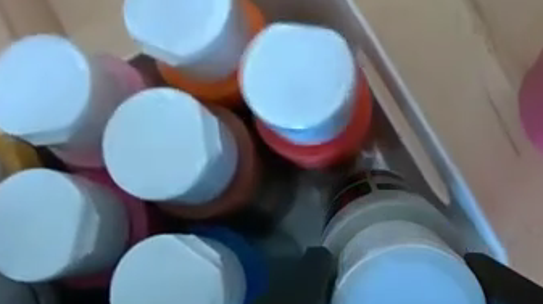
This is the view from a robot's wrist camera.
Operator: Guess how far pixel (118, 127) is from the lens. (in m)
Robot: 0.129 m.
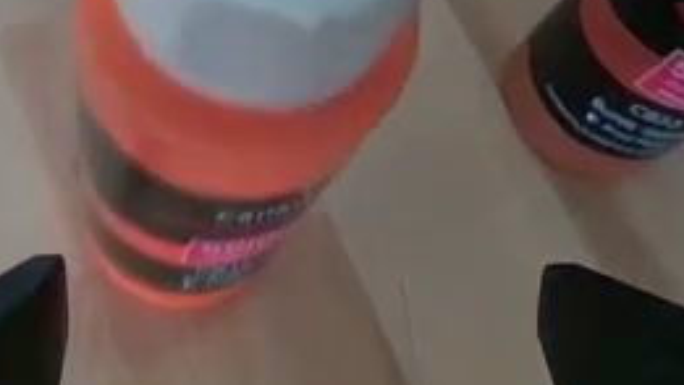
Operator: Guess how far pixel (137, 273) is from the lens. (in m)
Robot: 0.122 m.
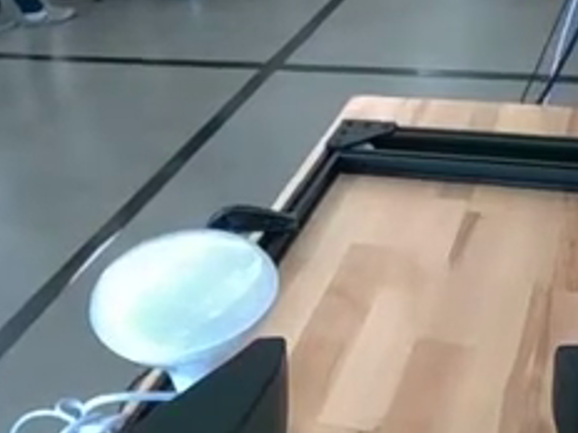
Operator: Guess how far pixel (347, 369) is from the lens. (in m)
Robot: 0.580 m.
